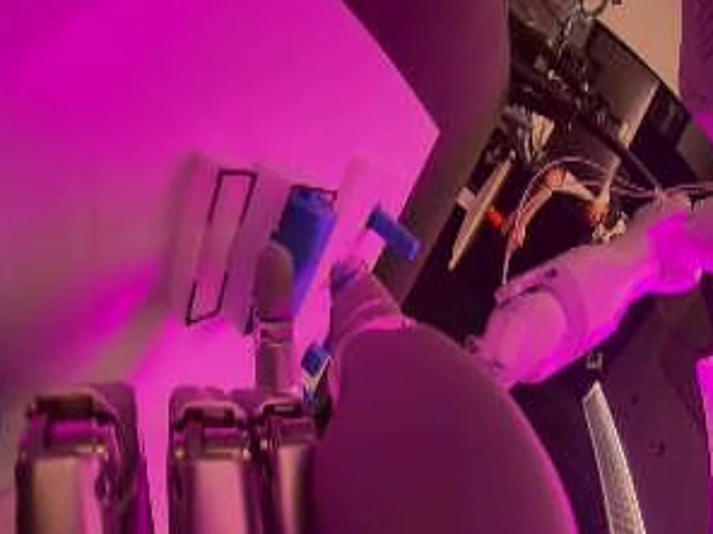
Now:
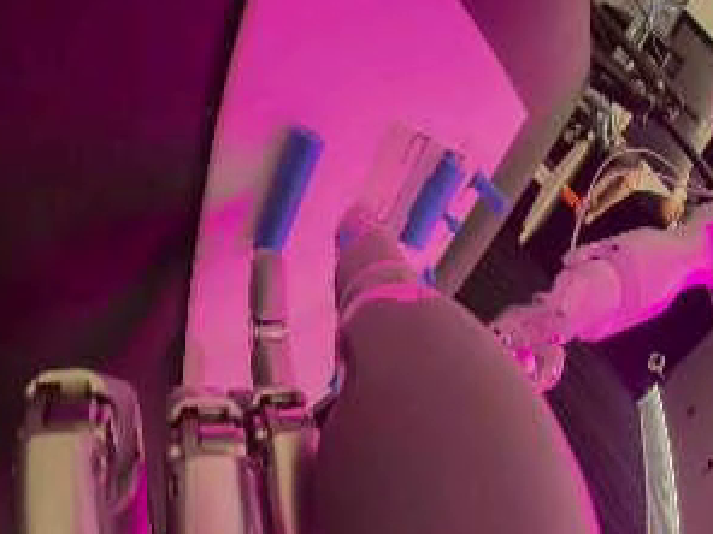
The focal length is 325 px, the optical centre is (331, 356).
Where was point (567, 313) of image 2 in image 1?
[506, 360]
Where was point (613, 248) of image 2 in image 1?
[550, 274]
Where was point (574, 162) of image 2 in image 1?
[497, 183]
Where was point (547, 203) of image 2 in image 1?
[473, 227]
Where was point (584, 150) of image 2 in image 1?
[506, 169]
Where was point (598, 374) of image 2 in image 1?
[540, 384]
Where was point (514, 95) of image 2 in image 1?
[416, 108]
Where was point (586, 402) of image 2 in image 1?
[531, 416]
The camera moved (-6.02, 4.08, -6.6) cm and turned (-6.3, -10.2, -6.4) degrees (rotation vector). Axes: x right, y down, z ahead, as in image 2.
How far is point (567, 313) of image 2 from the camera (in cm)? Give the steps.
Same point in image 1: (506, 360)
Lens distortion: too large to triangulate
Estimated depth: about 37.7 cm
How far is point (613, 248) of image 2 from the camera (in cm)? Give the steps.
Same point in image 1: (550, 274)
Lens distortion: too large to triangulate
Estimated depth: about 36.7 cm
